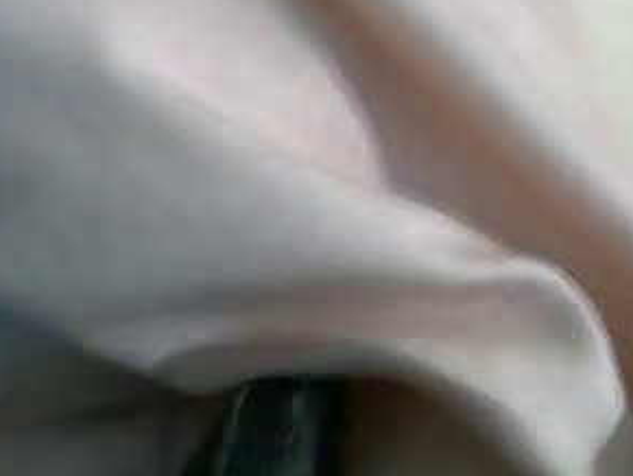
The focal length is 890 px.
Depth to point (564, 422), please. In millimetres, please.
about 81 mm

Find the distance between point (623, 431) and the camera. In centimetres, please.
about 8.7 cm

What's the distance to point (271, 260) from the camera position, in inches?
about 3.1 in

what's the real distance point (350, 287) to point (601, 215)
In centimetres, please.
about 3.1 cm

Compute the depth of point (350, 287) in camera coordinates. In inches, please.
about 3.2 in

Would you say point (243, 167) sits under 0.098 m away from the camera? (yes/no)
yes

